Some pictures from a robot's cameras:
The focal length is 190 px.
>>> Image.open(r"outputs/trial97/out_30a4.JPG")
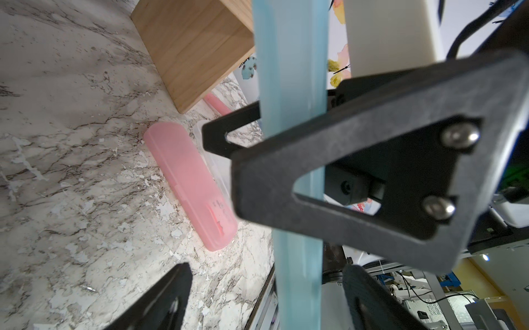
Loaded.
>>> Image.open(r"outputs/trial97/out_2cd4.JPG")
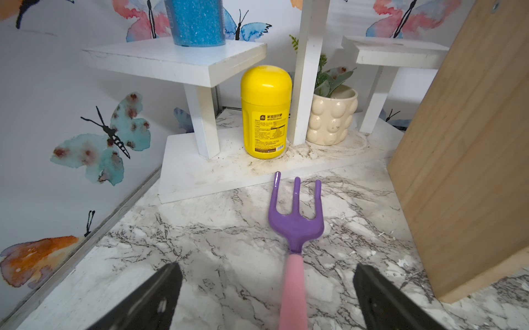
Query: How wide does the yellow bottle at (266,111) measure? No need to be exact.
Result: Around 0.07 metres
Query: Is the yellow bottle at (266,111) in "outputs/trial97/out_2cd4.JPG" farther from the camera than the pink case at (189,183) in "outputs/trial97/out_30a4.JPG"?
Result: No
